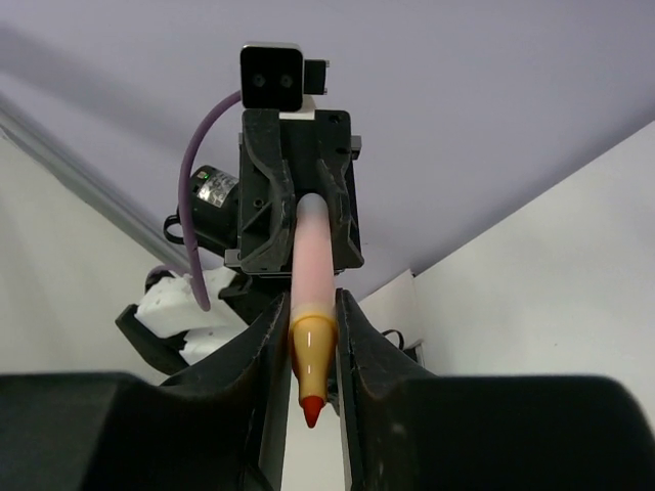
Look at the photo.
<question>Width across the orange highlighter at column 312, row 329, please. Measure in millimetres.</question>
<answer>13 mm</answer>
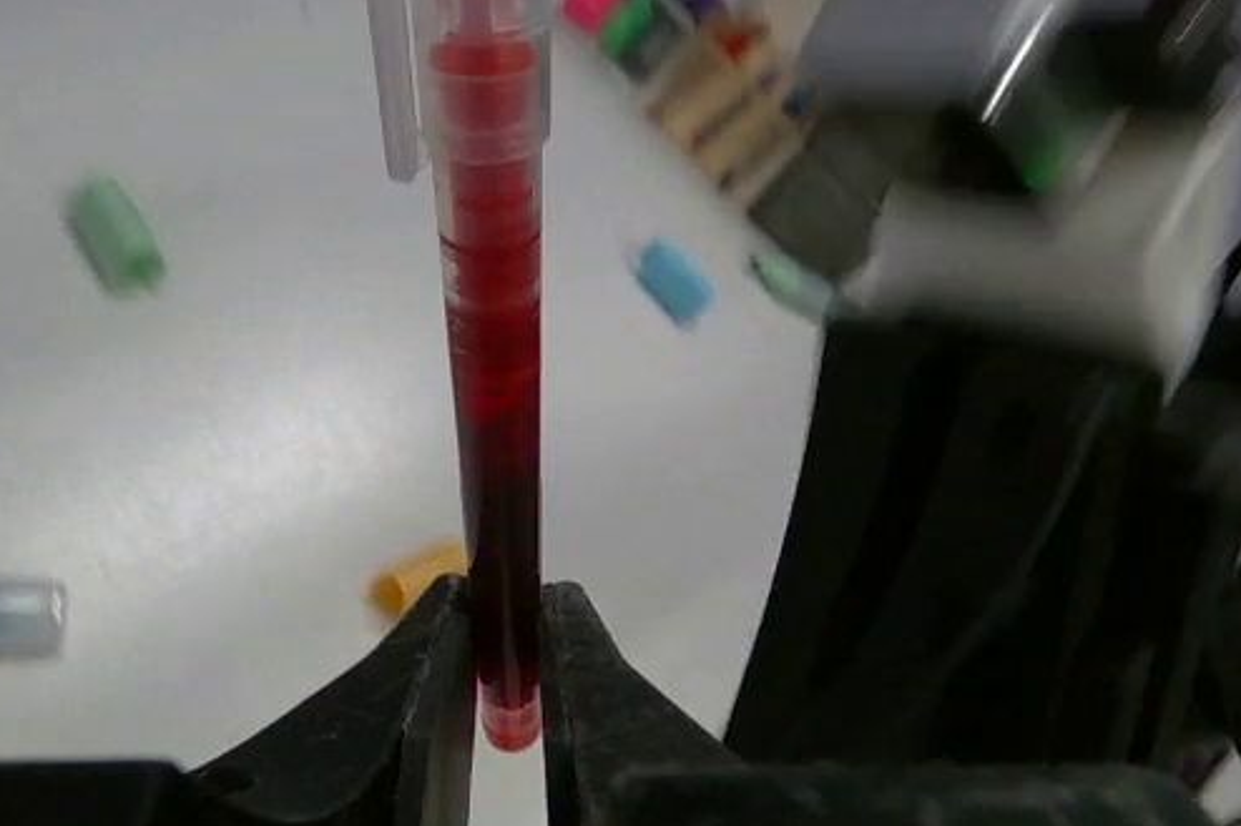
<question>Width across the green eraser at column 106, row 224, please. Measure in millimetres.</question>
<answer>26 mm</answer>
